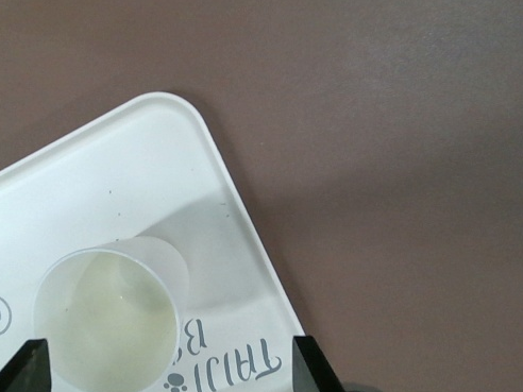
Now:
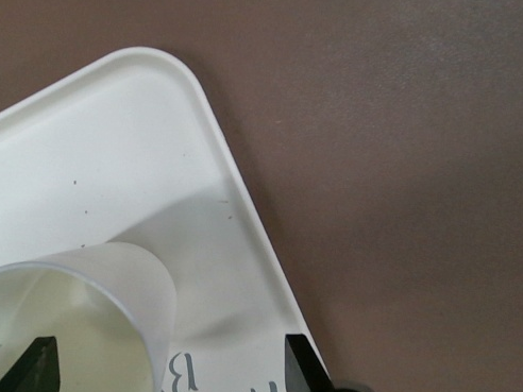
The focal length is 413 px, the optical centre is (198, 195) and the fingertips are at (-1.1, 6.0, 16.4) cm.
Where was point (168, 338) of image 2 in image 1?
[183, 309]
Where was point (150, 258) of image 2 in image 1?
[168, 248]
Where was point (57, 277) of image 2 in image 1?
[102, 263]
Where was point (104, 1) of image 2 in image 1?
[129, 57]
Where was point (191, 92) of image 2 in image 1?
[196, 124]
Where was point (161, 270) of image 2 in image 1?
[176, 256]
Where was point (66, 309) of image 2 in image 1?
[107, 288]
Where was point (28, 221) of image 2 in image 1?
[75, 222]
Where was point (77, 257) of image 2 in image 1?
[113, 248]
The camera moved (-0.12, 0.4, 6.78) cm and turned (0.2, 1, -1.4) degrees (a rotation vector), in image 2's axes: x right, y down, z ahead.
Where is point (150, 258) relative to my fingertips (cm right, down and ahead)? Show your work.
Match in image 1: (168, 248)
Lens distortion: small
With the camera's turn undone = (168, 248) rotated by (-0.2, -1, 1.4) degrees = (159, 249)
Parallax in x = 159 - 150 = 9 px, too small to triangulate
Depth ≈ 19.7 cm
Right of the camera = (x - centre x) · depth / focal length = (150 - 198) · 19.7 / 413 = -2.3 cm
Down from the camera = (y - centre y) · depth / focal length = (258 - 195) · 19.7 / 413 = 3.0 cm
Offset = (right, down, depth) - fingertips = (-2.3, 3.0, 19.7) - (-1.1, 6.0, 16.4) = (-1.2, -3.0, 3.3) cm
Would the fingertips close on that exact spot? no
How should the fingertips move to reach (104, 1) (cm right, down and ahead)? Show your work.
Match in image 1: (129, 57)
Lens distortion: small
With the camera's turn undone = (129, 57) rotated by (-0.2, -1, 1.4) degrees = (125, 56)
Parallax in y = 56 - 1 = 55 px
Pixels from centre = 56 - 195 = -139 px
Depth = (focal length · move down - pixels from centre · move ahead) / parallax = (413 · 0.4 - (-139) · 6.78) / 55 = (165.2 - (-942.42)) / 55 = 1107.62 / 55 = 20.1 cm
Right of the camera = (x - centre x) · depth / focal length = (104 - 198) · 20.1 / 413 = -4.6 cm
Down from the camera = (y - centre y) · depth / focal length = (1 - 195) · 20.1 / 413 = -9.4 cm
Offset = (right, down, depth) - fingertips = (-4.6, -9.4, 20.1) - (-1.1, 6.0, 16.4) = (-3.5, -15.4, 3.7) cm
Would the fingertips close on that exact spot? no
